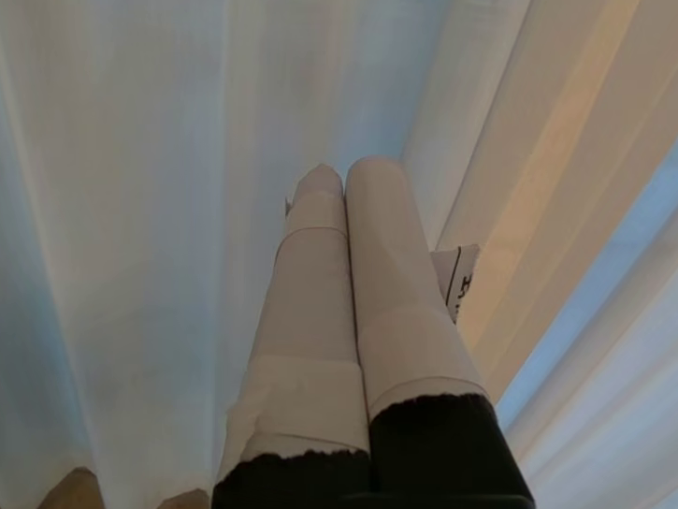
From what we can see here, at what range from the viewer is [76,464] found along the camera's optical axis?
107.0 cm

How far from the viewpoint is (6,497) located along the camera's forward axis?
39.03 inches

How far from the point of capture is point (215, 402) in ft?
2.85

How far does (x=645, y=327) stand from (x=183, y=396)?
592 millimetres

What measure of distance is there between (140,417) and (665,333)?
2.244 ft

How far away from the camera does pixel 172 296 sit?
70.2 centimetres

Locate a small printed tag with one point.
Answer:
(461, 282)

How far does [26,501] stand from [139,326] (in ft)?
1.76

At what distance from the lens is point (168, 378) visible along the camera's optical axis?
81.5 centimetres

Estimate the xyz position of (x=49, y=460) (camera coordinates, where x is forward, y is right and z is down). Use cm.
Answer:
(103.8, -51.1, 36.2)

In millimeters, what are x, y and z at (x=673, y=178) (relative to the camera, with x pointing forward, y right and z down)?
(558, 299, -69)

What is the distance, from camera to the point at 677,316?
68.0 centimetres

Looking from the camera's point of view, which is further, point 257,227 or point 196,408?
point 196,408

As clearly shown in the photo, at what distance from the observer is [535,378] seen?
80.6 centimetres

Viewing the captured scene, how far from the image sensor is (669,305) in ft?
2.20

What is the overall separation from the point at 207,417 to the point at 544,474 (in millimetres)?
536
